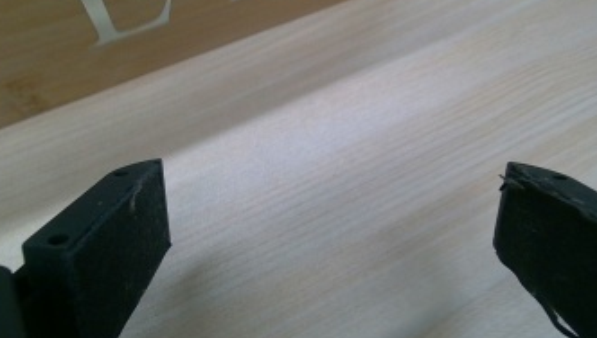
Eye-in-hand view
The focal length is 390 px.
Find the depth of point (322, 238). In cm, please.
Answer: roughly 11 centimeters
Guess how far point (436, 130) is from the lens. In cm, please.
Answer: roughly 13 centimeters
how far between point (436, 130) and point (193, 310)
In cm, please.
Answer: roughly 10 centimeters
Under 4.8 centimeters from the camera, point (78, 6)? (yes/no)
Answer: no
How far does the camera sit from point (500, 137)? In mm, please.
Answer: roughly 134 millimeters
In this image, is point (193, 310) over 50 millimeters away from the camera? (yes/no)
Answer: yes
